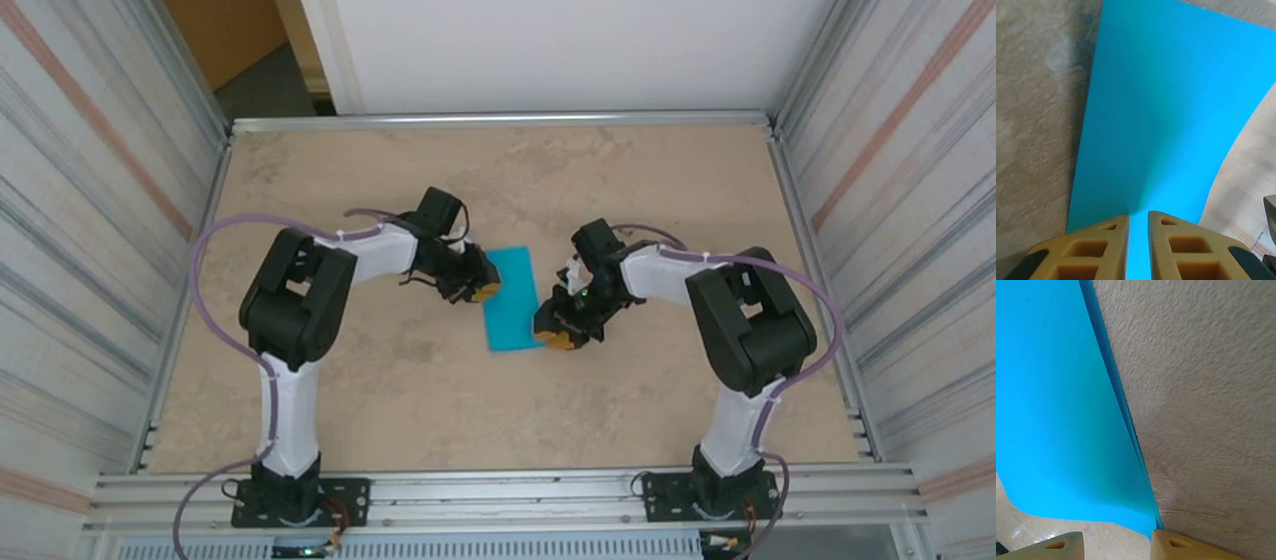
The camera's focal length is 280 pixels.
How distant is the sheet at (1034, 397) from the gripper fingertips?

5.8 centimetres.

